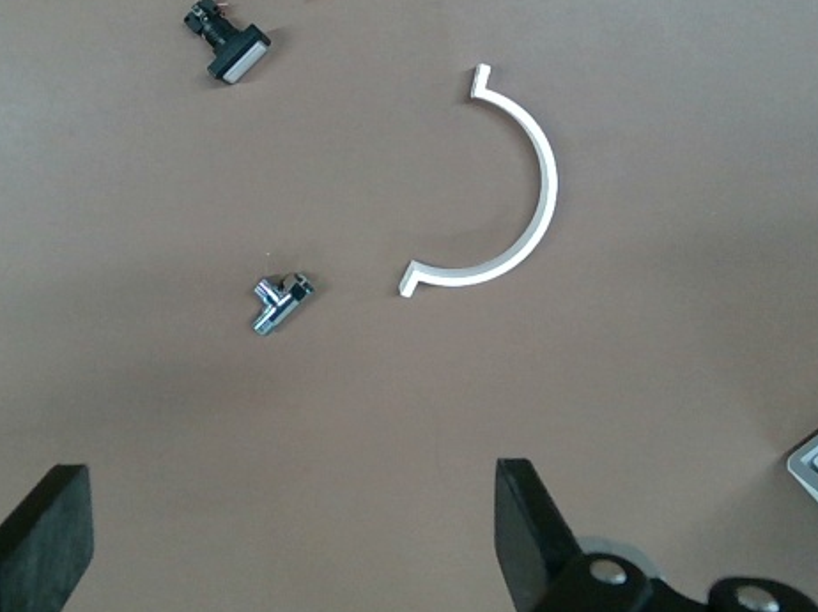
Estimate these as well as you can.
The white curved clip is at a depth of 554 mm.
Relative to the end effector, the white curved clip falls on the right.
